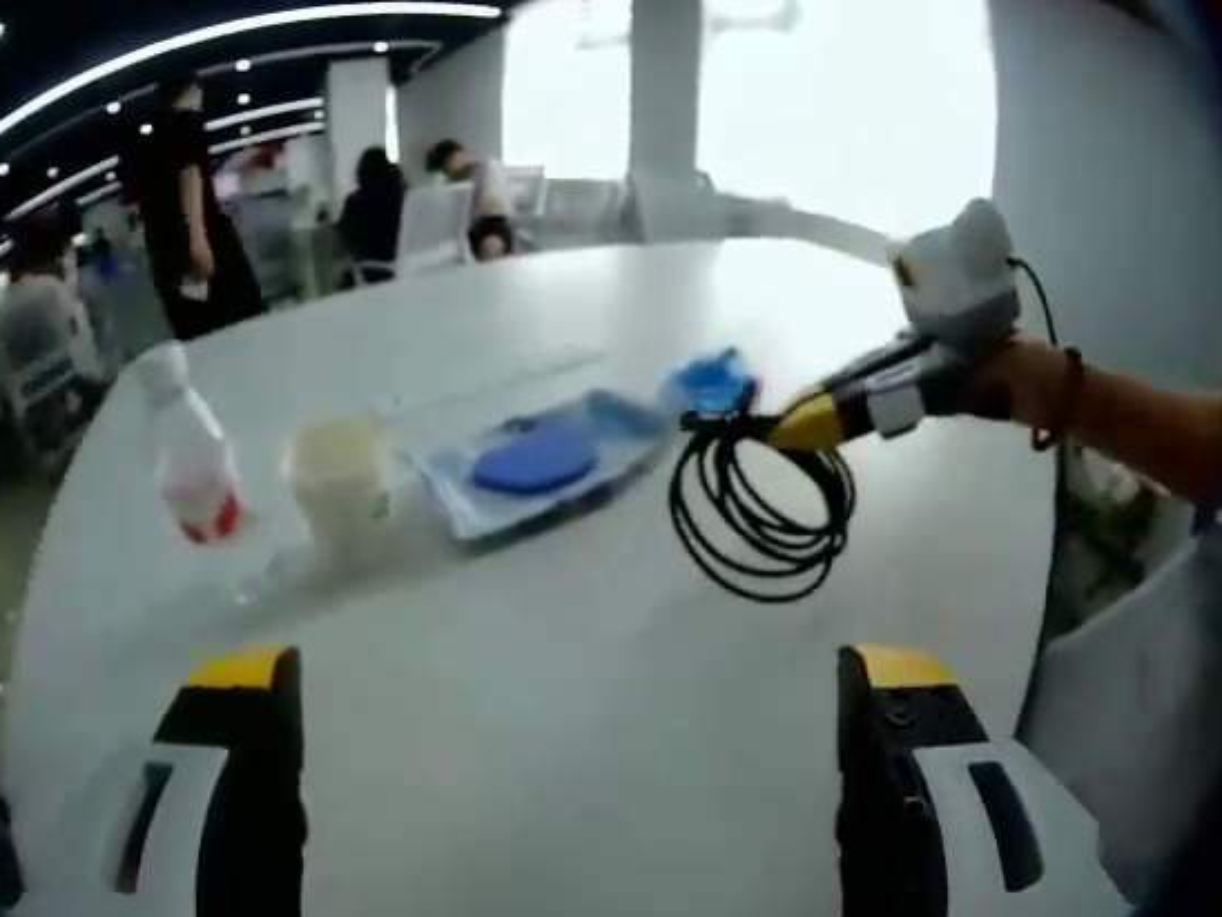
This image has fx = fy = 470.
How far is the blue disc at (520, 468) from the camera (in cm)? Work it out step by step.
Real span: about 10.3 cm
Opposite edges: (478, 486), (592, 440)
Apparent span = sqrt((592 - 478)^2 + (486 - 440)^2) = 123 px
Depth = focal length * real span / apparent span = 470 * 10.3 / 123 = 39.4 cm
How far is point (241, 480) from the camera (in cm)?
36.7
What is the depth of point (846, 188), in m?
1.709
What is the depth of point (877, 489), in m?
0.364
